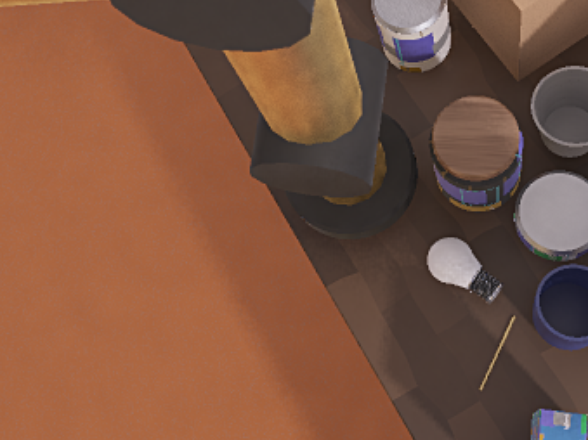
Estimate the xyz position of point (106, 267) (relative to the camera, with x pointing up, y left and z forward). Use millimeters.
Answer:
(-96, 380, 1857)

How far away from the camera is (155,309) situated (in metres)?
1.814

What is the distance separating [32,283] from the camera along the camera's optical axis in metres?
1.884

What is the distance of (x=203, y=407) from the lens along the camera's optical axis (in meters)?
1.750

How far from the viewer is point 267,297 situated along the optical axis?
1.771 metres

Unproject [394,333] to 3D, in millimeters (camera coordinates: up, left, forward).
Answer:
(-113, -101, 917)

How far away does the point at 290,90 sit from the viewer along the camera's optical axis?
0.610 meters

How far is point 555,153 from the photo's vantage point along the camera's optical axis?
91.8cm

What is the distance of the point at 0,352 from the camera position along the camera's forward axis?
1863 mm

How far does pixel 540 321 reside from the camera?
816 millimetres

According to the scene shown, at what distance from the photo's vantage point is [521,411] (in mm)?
875

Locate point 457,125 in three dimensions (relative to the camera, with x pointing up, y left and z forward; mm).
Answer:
(86, -149, 821)
